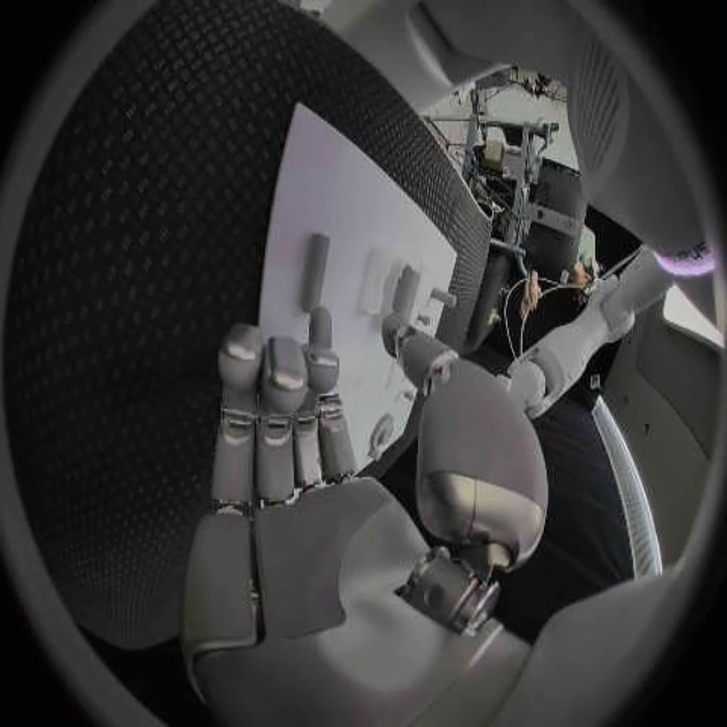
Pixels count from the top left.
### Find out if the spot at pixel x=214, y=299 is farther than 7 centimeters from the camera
yes

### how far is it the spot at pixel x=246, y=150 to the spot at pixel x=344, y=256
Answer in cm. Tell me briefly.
Approximately 10.8 centimeters.

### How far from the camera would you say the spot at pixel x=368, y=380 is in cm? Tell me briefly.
Estimated at 28.5 centimeters.

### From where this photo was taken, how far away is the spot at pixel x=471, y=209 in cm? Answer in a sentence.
It's roughly 37.1 centimeters from the lens.

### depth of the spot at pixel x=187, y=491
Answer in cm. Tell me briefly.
Approximately 13.3 centimeters.

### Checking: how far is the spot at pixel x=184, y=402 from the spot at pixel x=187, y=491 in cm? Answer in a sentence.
I get 7.9 centimeters.

